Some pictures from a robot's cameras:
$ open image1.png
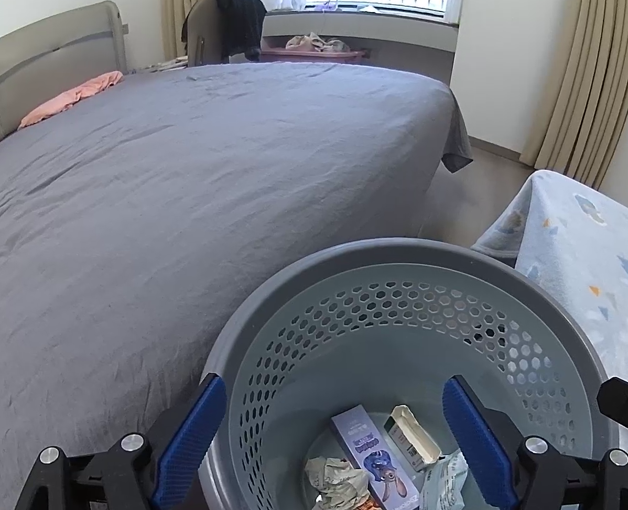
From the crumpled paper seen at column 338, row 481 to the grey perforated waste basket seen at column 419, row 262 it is 23.1 cm.
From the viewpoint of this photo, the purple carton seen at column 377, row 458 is 30.9 cm away.
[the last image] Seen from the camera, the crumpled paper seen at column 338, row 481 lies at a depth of 26.5 cm.
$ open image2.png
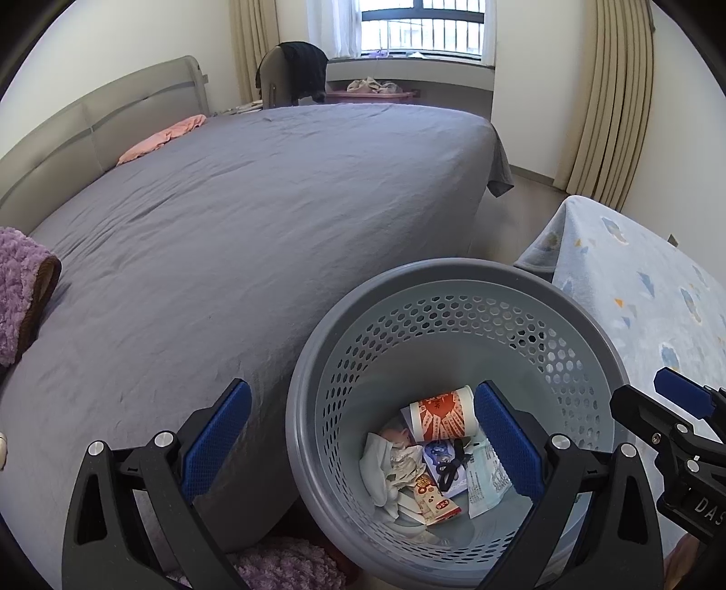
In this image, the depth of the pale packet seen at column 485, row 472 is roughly 27.7 cm.
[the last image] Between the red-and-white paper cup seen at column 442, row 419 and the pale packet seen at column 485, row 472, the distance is 9.6 cm.
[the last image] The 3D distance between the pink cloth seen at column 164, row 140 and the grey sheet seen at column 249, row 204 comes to 159.0 cm.
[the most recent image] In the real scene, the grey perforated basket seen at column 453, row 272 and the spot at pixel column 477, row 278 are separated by 2.5 cm, point to point.
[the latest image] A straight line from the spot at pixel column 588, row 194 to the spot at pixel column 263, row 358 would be 201.5 cm long.
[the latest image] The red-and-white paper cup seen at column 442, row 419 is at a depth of 30.6 cm.
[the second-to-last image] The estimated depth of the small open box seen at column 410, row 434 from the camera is 33.1 cm.
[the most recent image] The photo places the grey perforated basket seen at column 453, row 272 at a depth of 24.6 cm.
